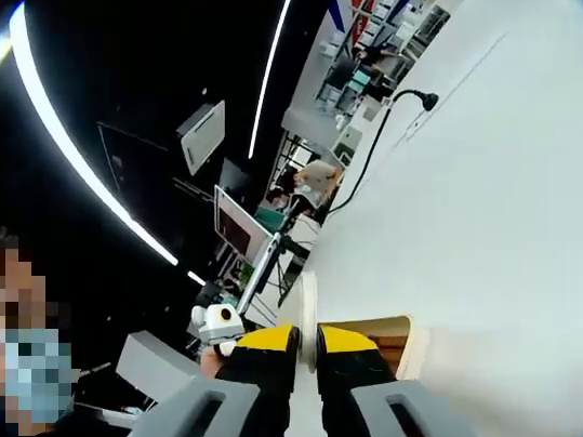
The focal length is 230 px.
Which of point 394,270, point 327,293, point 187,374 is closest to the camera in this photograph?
point 394,270

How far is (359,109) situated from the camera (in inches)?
130.43

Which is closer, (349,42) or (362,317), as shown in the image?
(362,317)

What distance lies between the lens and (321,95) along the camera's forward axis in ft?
16.09

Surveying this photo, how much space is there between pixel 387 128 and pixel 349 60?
351.8 centimetres

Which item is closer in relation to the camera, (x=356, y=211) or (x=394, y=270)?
(x=394, y=270)

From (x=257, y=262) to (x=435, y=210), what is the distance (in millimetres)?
766

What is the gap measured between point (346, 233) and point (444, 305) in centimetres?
33.3

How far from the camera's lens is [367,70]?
318.6 cm

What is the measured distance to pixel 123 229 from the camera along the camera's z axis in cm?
283.0

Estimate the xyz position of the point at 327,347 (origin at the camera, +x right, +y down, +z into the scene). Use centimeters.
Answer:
(1.3, 5.1, 8.0)

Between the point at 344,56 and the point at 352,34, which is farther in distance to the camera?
the point at 352,34

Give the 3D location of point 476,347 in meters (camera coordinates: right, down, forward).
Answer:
(0.098, 0.070, 0.077)

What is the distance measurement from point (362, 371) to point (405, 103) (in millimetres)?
667

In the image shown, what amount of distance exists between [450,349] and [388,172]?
13.84 inches

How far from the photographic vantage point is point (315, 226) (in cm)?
214.8

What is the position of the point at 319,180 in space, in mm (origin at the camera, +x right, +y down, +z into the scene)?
(295, -409, 2390)

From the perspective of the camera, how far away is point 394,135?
482 millimetres

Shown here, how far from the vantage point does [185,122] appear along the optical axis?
8.984ft

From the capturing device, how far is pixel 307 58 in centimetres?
453.9

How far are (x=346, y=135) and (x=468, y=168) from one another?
3.39 metres

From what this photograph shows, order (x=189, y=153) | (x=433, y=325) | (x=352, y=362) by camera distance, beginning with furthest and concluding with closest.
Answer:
(x=189, y=153)
(x=433, y=325)
(x=352, y=362)

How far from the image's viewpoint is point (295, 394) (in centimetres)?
23.8
